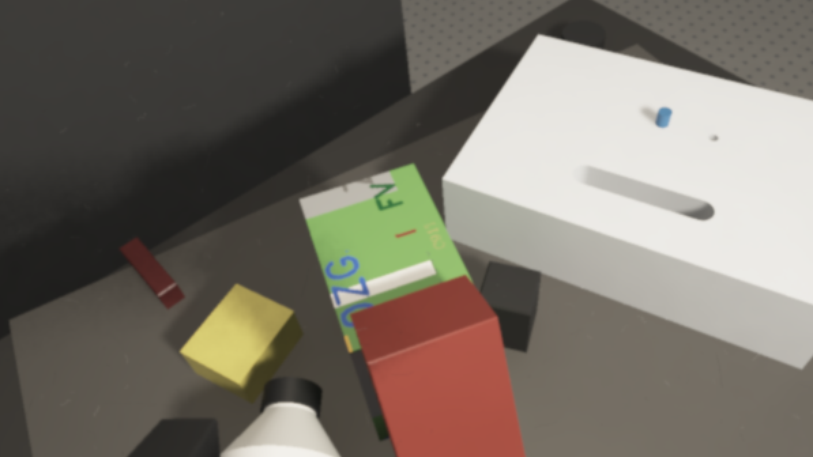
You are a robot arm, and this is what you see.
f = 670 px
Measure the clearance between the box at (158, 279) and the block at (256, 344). 4.1 cm
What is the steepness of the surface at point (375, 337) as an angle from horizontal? 26°
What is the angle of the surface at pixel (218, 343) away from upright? 90°
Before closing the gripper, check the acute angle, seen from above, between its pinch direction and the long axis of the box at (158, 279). 47°
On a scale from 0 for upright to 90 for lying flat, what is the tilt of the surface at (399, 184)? 90°
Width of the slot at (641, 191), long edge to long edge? 1.5 cm
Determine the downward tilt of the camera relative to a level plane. 51°
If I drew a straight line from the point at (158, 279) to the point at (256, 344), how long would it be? 9.1 cm
